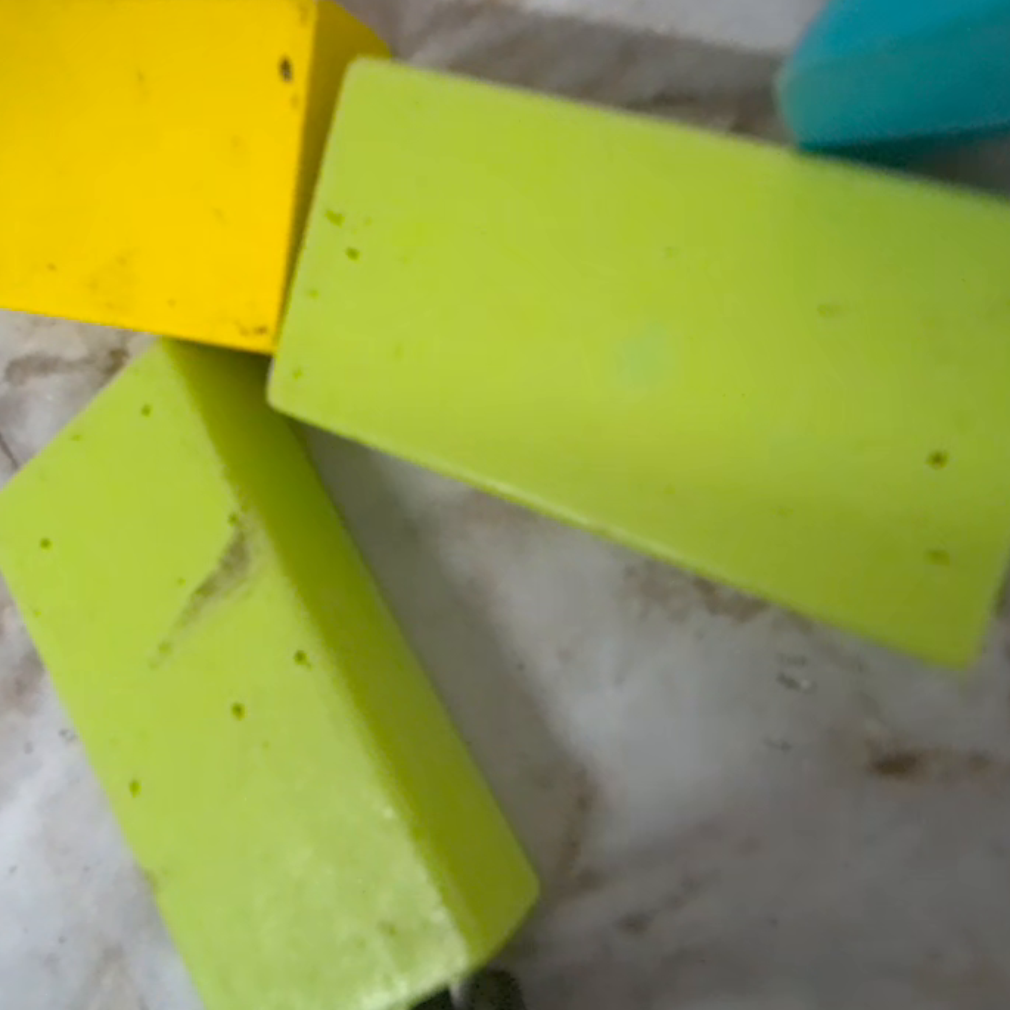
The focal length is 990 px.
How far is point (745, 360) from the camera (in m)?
0.07
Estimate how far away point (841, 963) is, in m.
0.08
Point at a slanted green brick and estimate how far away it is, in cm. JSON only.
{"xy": [251, 702], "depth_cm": 8.9}
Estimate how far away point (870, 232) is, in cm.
6.9
